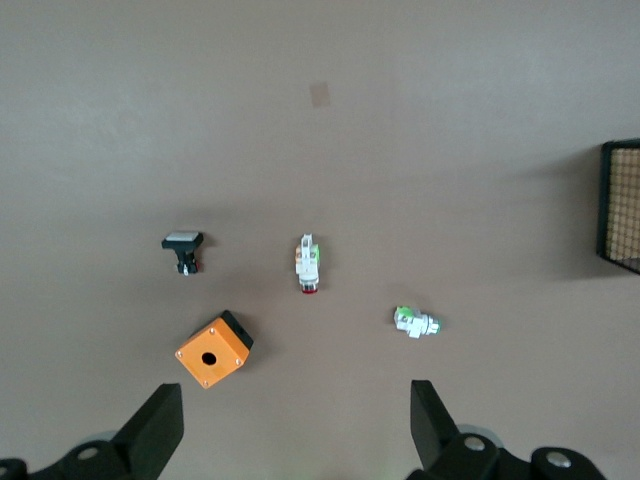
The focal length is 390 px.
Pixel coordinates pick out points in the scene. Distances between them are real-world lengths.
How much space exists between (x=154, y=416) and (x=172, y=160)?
484 mm

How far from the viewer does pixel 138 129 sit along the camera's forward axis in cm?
53.9

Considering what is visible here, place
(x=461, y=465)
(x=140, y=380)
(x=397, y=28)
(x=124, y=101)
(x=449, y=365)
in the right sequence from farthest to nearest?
(x=140, y=380)
(x=449, y=365)
(x=124, y=101)
(x=397, y=28)
(x=461, y=465)

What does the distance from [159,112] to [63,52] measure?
148 mm

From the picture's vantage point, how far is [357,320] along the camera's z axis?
591 mm

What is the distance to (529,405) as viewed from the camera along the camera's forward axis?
608 millimetres

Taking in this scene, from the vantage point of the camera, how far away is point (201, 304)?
60.1 centimetres

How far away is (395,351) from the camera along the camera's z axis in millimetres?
600

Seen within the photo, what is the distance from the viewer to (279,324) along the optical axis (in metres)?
0.60

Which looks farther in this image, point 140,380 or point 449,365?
point 140,380

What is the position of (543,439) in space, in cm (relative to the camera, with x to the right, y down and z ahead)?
(35.7, 31.7, 62.3)

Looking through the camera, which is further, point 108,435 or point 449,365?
point 108,435

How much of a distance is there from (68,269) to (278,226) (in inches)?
13.49

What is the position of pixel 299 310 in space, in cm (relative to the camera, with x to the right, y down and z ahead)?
(-3.6, 10.1, 59.3)

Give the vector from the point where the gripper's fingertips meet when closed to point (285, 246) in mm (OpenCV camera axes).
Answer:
(-45, -59, 404)

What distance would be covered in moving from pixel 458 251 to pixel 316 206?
0.21 metres

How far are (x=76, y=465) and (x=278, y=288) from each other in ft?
1.60

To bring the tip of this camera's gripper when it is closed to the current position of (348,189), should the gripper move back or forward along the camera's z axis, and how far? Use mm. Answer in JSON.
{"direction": "forward", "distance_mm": 376}

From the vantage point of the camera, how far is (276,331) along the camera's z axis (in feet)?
1.98

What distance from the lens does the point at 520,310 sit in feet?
1.87

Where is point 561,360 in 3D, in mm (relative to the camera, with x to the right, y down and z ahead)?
(363, 177, 585)

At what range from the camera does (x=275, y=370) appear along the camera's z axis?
62.3cm

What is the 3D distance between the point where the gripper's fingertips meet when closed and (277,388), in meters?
0.50

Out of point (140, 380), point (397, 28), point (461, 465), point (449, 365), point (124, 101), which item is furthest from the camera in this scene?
point (140, 380)

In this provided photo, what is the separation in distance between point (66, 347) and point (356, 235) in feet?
1.69

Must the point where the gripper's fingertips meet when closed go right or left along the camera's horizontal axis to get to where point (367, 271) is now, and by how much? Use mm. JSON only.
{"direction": "right", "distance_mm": 75}
